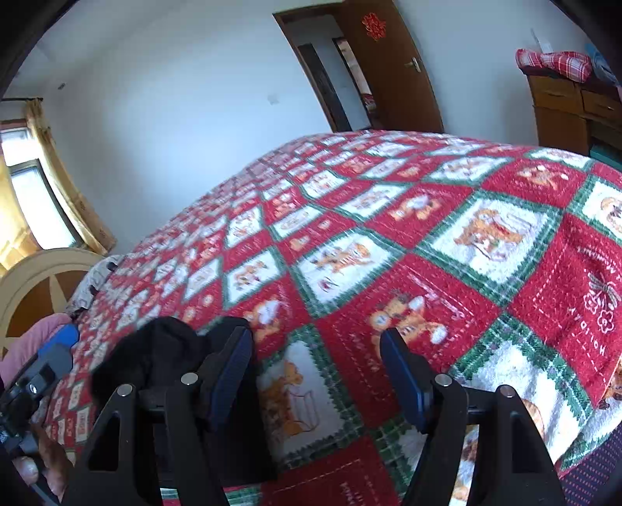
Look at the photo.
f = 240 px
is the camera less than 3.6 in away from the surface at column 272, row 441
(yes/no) No.
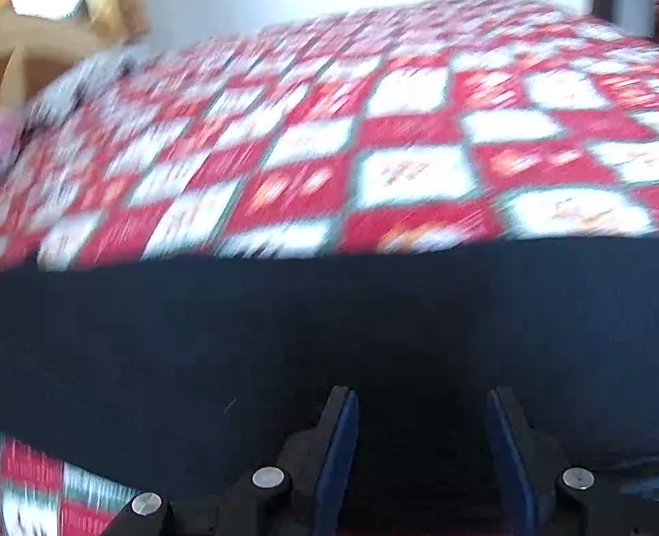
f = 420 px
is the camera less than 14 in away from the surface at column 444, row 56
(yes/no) No.
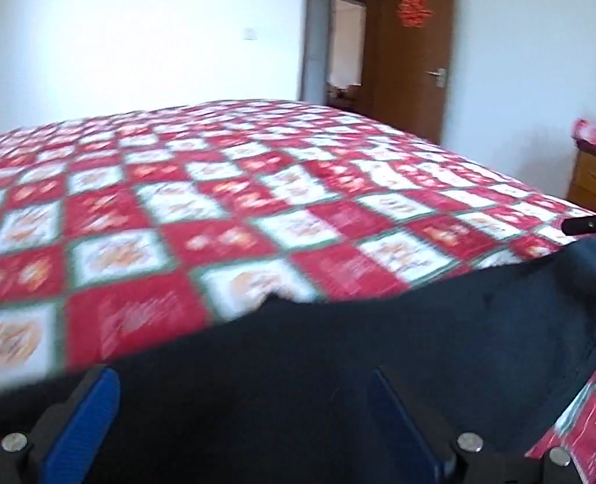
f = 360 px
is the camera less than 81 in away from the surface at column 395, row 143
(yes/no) Yes.
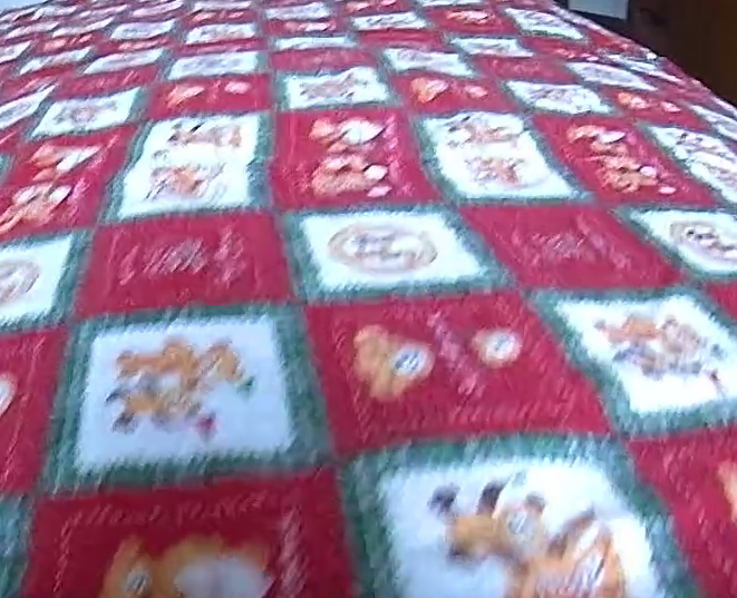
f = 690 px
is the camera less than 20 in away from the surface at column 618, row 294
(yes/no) Yes.
